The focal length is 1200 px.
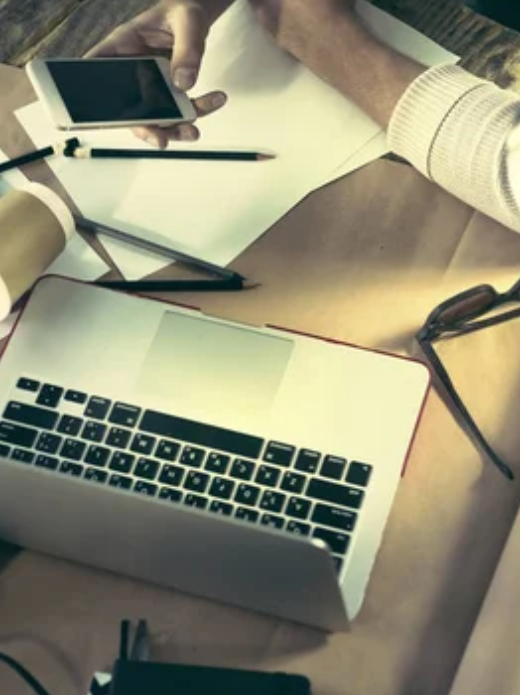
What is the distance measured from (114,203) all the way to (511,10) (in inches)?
28.7

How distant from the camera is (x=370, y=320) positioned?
3.30 feet

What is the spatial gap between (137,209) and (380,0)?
0.33 m

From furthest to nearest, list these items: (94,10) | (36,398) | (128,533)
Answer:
1. (94,10)
2. (36,398)
3. (128,533)

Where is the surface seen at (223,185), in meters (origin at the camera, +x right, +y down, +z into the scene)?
(-0.03, -0.15, 1.07)

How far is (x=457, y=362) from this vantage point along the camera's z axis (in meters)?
0.98

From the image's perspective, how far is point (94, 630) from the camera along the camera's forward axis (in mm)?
907

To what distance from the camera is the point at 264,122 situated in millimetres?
1103

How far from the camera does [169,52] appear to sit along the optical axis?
114 cm

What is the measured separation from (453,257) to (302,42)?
0.25 meters

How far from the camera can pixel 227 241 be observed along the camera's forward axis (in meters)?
1.05

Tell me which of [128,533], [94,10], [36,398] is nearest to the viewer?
[128,533]

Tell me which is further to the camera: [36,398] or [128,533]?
[36,398]

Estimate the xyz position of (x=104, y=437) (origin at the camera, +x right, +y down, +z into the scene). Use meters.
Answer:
(-0.12, 0.07, 0.96)

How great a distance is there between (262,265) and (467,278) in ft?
0.57

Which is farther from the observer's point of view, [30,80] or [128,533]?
[30,80]

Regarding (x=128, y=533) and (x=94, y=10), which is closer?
(x=128, y=533)

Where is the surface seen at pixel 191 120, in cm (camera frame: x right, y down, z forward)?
(-6, -20, 107)

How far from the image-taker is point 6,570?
3.06ft

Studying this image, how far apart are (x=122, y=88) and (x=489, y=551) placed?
1.69ft

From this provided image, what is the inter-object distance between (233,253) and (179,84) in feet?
0.56

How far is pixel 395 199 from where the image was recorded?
1.06m

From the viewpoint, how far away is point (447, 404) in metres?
0.96
